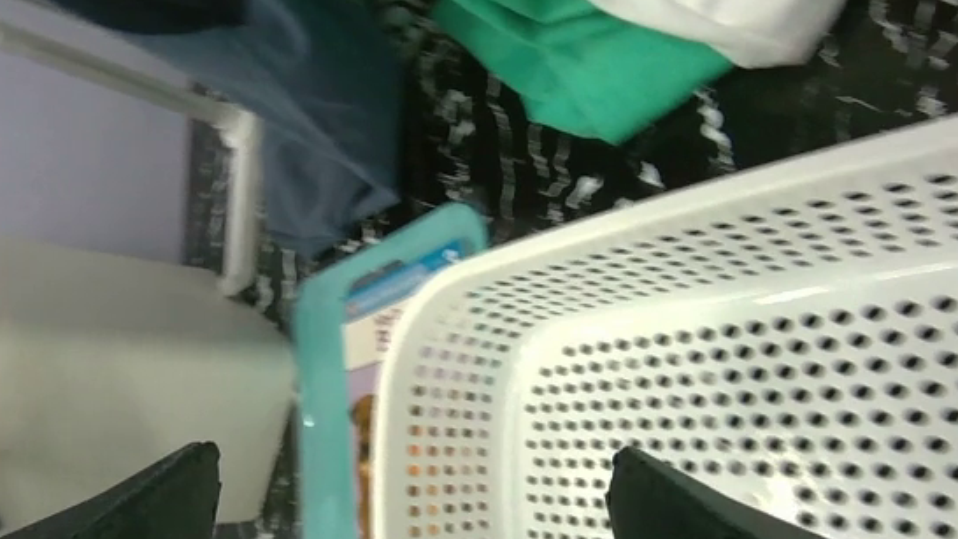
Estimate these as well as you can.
- Relative to the gripper, is the navy garment at 306,58 on the right or the left in this photo?
- Left.
- Name the horizontal side of the basket at 762,329, as seen in the picture, where the gripper is.
- Left.
- Which vertical direction in the image is the navy garment at 306,58 from the basket at 762,329? Answer up or down.
- Up.
